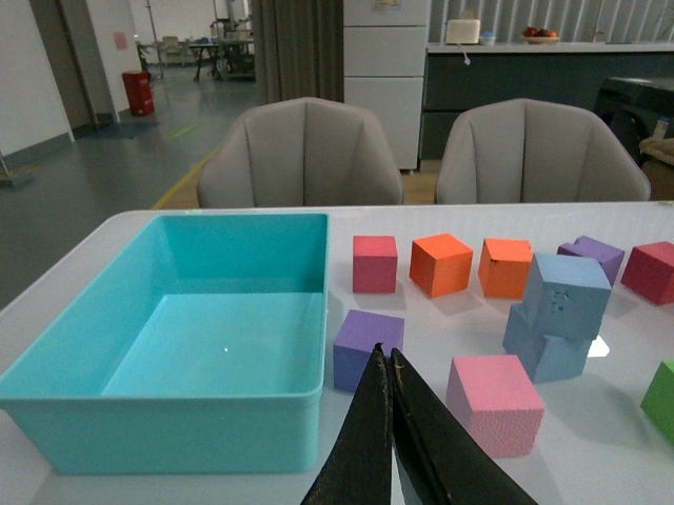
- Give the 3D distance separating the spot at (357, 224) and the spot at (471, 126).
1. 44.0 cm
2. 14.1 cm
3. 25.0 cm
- 1. 44.0 cm
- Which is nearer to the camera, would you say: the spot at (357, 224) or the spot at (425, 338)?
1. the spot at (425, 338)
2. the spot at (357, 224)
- 1. the spot at (425, 338)
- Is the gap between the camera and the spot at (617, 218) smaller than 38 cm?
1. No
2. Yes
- 1. No
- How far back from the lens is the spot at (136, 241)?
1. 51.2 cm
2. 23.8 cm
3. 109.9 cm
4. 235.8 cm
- 1. 51.2 cm
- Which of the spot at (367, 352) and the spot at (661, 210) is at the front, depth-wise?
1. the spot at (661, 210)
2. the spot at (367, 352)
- 2. the spot at (367, 352)
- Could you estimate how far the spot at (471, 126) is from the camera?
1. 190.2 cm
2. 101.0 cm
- 2. 101.0 cm
